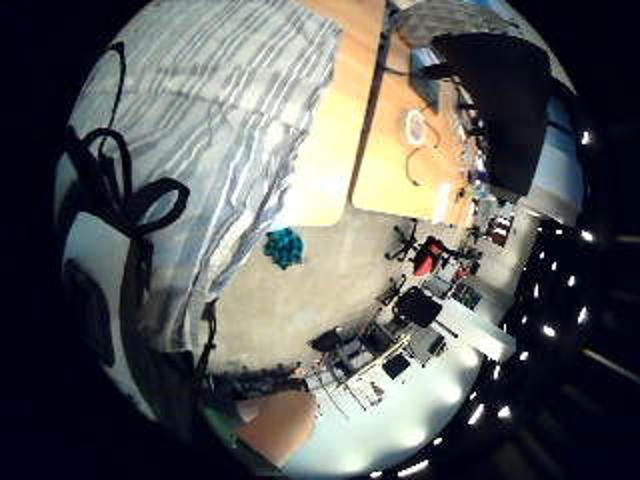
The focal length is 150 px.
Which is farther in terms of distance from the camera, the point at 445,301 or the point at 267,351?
the point at 445,301

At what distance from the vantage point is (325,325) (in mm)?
1904

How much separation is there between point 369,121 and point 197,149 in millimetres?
382

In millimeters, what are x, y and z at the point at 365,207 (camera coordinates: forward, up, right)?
(422, 33, 117)

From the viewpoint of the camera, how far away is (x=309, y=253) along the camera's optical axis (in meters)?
1.393

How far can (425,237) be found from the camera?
7.774 feet

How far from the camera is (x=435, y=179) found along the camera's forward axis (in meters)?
0.581

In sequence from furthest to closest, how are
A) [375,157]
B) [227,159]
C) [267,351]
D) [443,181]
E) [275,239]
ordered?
[267,351], [275,239], [443,181], [375,157], [227,159]

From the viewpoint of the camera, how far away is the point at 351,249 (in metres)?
1.613

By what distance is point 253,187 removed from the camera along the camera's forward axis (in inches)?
8.88

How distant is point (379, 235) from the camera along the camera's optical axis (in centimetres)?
174.7

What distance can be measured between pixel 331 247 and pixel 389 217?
79.4 cm

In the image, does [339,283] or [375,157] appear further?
[339,283]

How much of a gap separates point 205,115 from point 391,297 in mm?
3026

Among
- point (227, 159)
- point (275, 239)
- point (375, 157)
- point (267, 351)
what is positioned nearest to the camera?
point (227, 159)

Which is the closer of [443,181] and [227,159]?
[227,159]

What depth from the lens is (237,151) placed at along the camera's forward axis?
189 mm

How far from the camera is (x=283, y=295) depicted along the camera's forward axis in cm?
141.6

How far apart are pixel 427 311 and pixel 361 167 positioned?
232.6cm

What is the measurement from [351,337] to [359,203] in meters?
3.066

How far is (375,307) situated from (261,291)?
199.5 centimetres

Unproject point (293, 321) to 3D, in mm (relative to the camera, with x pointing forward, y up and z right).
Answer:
(1600, -1214, -357)

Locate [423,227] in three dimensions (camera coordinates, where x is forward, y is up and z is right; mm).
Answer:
(2239, -135, 1623)
